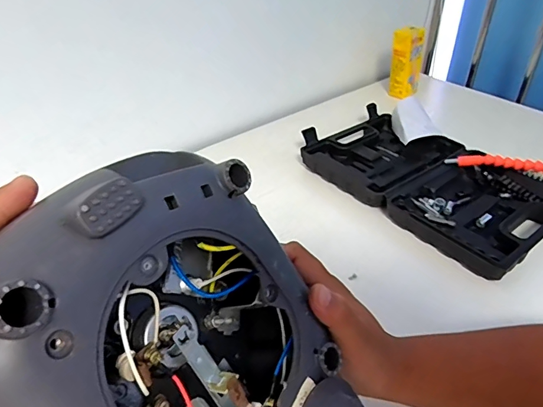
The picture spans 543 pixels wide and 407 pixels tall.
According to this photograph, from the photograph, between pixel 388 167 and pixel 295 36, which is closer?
pixel 388 167

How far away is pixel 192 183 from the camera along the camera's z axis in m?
0.217

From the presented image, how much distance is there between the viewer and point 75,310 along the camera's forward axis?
6.58 inches

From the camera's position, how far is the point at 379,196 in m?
0.563

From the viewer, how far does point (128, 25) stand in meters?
1.230

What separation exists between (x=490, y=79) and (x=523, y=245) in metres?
0.787

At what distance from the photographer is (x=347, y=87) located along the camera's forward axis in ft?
3.936

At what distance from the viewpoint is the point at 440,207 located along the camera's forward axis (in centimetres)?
56.3

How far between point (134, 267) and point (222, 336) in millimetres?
95

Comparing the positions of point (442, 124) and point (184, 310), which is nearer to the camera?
point (184, 310)

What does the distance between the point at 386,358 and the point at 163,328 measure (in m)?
0.152

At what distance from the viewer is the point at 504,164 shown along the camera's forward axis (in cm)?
59.4

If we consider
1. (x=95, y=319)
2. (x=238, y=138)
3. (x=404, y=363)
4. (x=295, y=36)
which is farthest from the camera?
(x=295, y=36)

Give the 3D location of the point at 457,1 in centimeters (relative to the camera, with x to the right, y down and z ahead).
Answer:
(47.8, -52.0, 107.4)

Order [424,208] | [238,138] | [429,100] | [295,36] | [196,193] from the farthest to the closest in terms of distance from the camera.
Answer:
[295,36]
[429,100]
[238,138]
[424,208]
[196,193]

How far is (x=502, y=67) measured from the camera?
3.471 feet

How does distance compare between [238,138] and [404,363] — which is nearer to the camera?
[404,363]

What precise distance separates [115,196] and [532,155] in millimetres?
980

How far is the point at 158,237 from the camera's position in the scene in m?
0.198

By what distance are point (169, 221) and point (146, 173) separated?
0.034m

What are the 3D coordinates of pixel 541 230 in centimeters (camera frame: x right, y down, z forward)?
(32.5, 3.2, 49.8)

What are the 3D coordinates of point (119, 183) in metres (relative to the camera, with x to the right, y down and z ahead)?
(-0.065, -0.008, 0.185)

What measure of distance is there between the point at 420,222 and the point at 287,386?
1.114 ft
